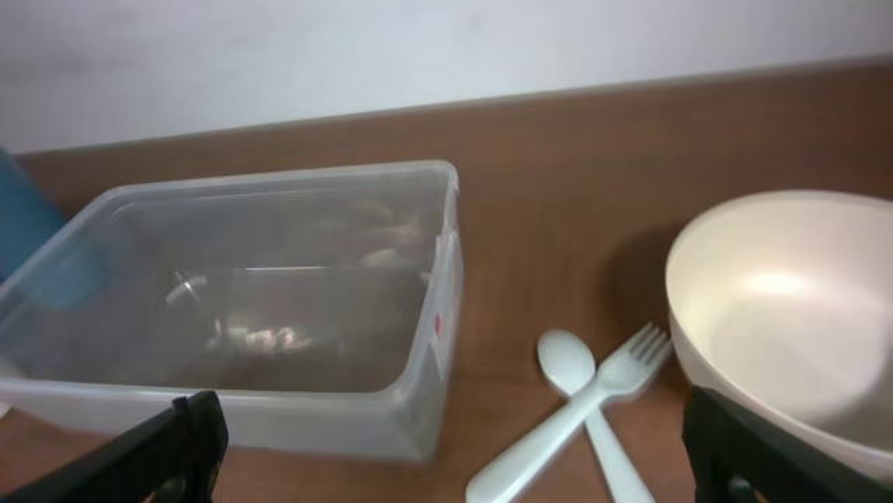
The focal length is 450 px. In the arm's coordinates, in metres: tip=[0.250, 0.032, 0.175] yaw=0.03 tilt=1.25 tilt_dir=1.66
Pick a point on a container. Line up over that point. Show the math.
Container: pixel (274, 298)
Going straight down, the gripper lands: below the picture
Offset right in the picture ≈ -0.189 m
Offset up in the picture ≈ 0.217 m
Picture right, in the arm's axes = (cos(yaw), sin(yaw)) = (cos(0.03), sin(0.03)) = (1.000, 0.030)
Picture up, in the arm's axes = (-sin(yaw), cos(yaw)) = (-0.030, 1.000)
Move = offset right × picture right + offset up × picture up = -0.189 × (1.000, 0.030) + 0.217 × (-0.030, 1.000) = (-0.196, 0.211) m
New position = tip + move = (0.250, 0.032) + (-0.196, 0.211) = (0.054, 0.243) m
Length of the move = √((-0.196)² + 0.211²) = 0.288 m
Lined up already (within 0.02 m)? 0.288 ≥ 0.02, so no
